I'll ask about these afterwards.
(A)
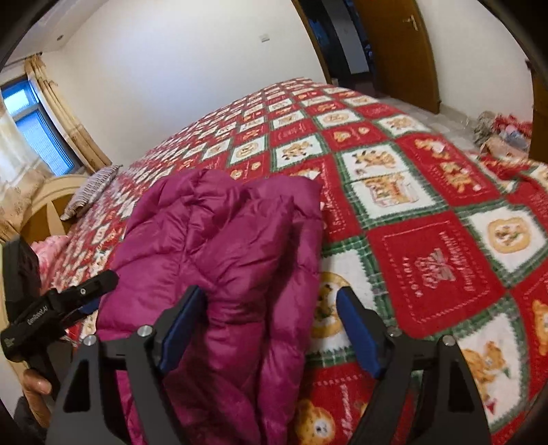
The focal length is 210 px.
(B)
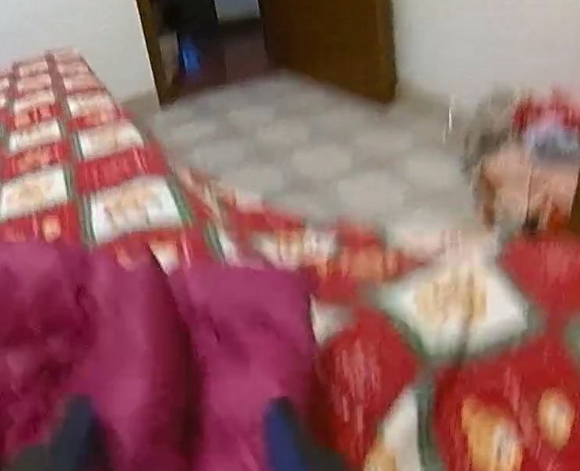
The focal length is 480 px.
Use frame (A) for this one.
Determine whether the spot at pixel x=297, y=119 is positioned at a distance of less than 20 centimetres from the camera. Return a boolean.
false

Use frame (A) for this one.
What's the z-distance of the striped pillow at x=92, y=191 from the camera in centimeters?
111.2

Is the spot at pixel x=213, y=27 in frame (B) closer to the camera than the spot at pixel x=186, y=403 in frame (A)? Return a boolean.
false

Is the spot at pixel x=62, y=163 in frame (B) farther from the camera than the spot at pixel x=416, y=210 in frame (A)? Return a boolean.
true

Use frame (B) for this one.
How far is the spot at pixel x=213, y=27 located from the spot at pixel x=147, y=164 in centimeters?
384.2

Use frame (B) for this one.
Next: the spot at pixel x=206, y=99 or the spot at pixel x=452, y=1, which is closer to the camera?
spot at pixel x=452, y=1

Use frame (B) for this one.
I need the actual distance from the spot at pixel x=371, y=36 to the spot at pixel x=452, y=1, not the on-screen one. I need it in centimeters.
48.9

